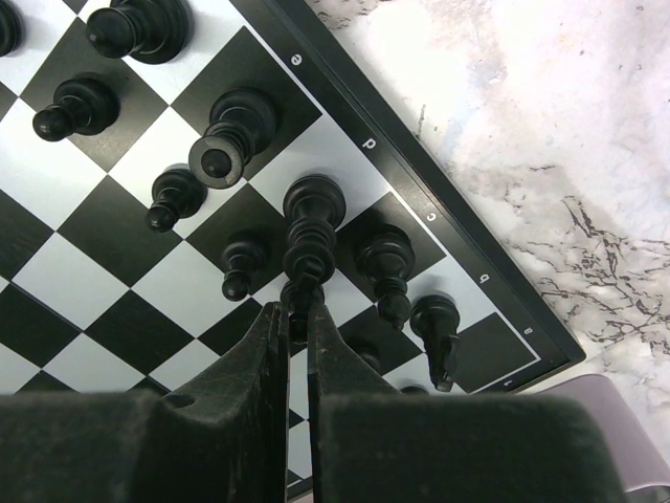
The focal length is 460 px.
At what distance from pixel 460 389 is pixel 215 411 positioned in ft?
0.488

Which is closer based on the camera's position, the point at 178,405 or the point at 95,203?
the point at 178,405

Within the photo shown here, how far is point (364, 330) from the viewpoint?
17.4 cm

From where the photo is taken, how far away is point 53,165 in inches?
5.48

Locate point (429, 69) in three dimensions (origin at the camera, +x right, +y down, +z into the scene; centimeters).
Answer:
(2.9, -5.6, 14.2)

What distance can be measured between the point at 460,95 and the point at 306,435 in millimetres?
157

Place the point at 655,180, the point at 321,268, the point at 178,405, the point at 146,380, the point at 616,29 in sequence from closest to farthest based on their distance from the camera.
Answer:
the point at 178,405 < the point at 321,268 < the point at 616,29 < the point at 655,180 < the point at 146,380

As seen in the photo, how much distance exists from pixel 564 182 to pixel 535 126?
0.081 feet

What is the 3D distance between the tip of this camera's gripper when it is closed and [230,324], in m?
0.038

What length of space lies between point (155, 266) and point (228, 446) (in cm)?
12.1

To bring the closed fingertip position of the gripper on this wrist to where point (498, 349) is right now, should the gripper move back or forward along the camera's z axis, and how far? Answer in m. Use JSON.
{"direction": "forward", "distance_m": 0.030}

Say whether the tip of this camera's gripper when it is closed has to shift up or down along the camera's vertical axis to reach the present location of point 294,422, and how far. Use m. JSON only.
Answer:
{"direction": "down", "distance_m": 0.057}

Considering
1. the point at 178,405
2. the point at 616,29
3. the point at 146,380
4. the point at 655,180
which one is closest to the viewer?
the point at 178,405

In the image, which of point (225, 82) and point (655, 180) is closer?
point (225, 82)

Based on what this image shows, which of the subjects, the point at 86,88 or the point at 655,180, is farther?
the point at 655,180

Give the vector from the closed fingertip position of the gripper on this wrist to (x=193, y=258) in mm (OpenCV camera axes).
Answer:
(-38, -17, 8)

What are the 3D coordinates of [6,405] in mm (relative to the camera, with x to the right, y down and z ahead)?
(-24, 11, 32)

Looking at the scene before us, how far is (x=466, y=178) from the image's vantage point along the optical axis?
161mm

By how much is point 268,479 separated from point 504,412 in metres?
0.066

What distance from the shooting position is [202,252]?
0.155 metres

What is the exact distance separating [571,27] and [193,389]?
0.469ft

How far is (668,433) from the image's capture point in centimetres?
23.0

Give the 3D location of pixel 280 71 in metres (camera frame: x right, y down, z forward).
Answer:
(-0.015, -0.050, 0.125)

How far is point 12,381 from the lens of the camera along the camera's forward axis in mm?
189

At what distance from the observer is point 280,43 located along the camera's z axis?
0.400ft

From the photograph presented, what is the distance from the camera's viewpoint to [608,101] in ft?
0.484

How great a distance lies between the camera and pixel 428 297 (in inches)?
6.47
